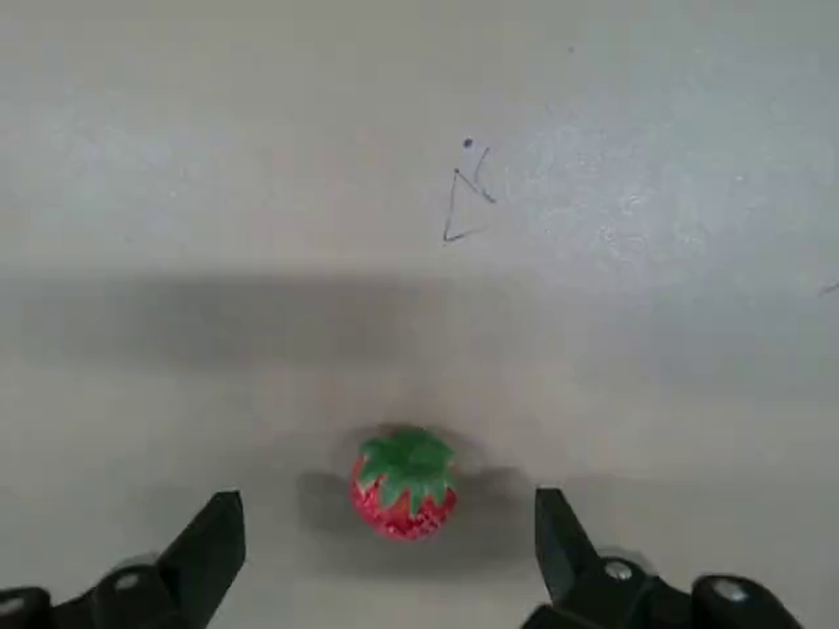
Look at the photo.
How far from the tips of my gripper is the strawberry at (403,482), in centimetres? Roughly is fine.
1

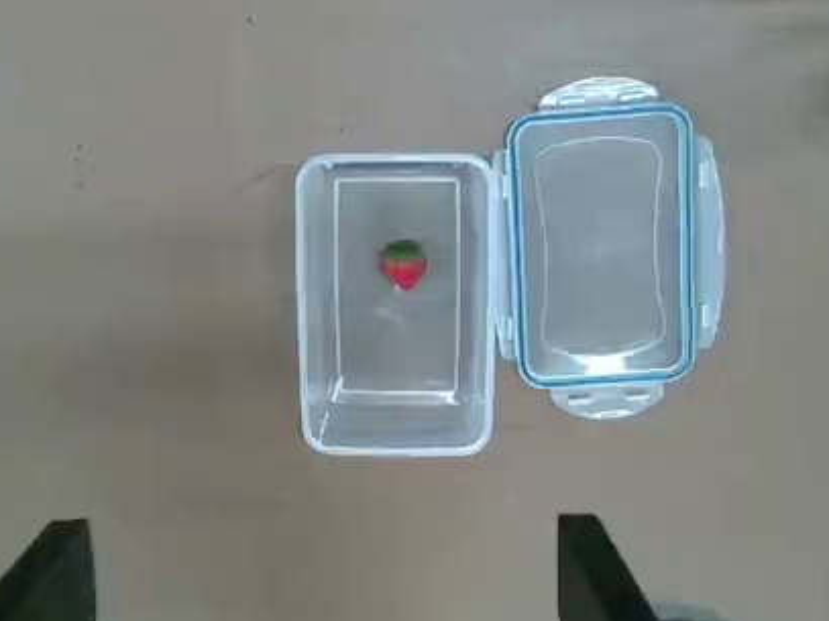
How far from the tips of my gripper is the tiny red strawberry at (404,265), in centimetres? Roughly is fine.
40

